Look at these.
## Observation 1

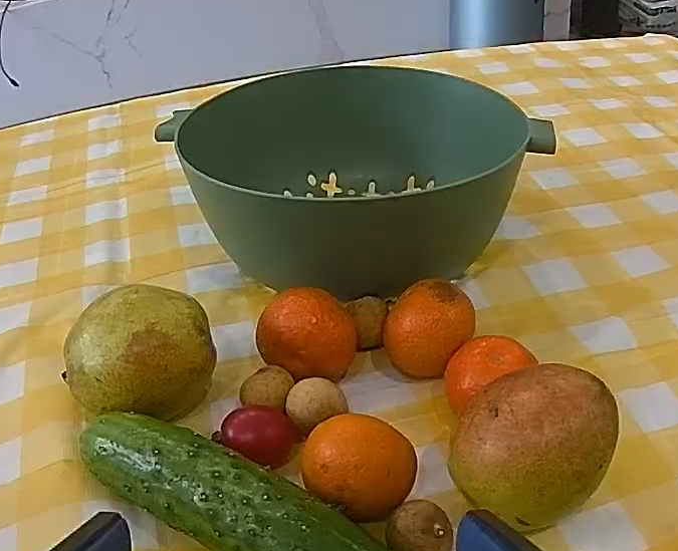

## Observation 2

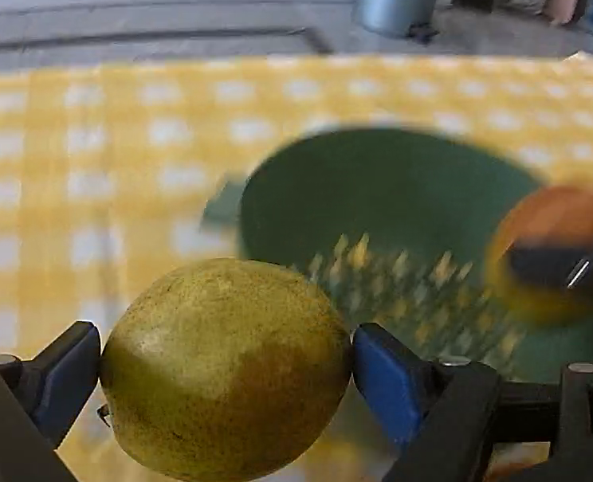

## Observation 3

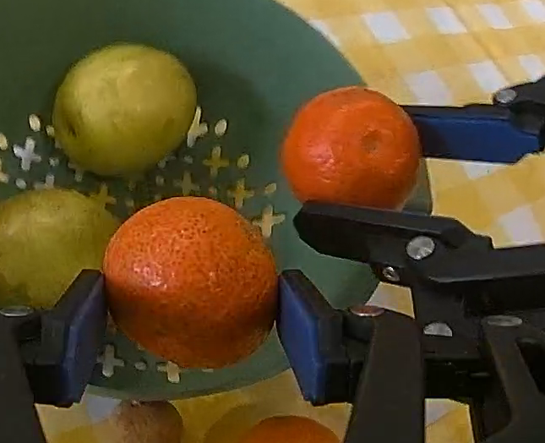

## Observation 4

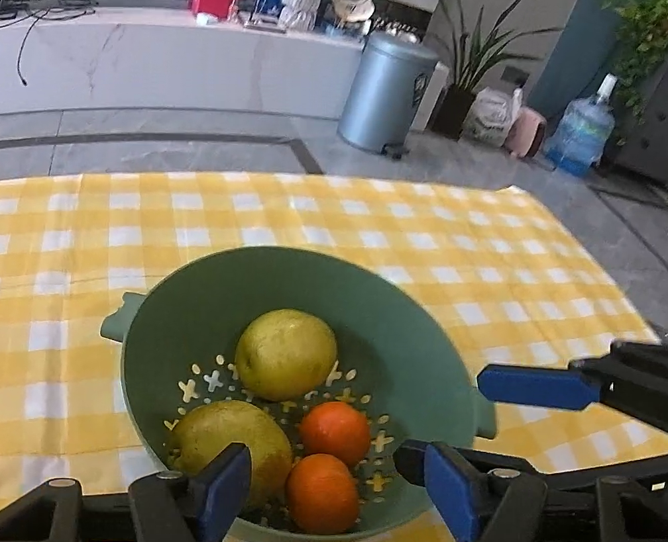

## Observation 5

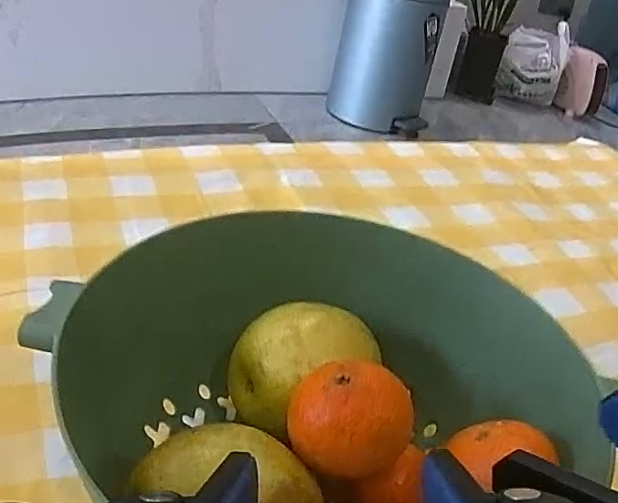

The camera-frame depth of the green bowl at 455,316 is 30 centimetres.
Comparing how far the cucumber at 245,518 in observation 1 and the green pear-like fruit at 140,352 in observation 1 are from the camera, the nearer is the cucumber.
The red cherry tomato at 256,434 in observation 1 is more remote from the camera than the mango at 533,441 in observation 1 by 6 centimetres.
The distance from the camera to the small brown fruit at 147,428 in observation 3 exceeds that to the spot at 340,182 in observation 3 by 5 centimetres.
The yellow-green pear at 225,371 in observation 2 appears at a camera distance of 13 centimetres.
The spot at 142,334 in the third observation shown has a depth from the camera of 14 centimetres.
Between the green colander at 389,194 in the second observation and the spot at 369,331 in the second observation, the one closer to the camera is the spot at 369,331 in the second observation.
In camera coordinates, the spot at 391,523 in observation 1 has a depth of 26 centimetres.
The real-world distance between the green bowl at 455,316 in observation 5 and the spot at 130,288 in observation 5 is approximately 14 centimetres.
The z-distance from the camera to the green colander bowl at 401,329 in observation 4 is 33 centimetres.
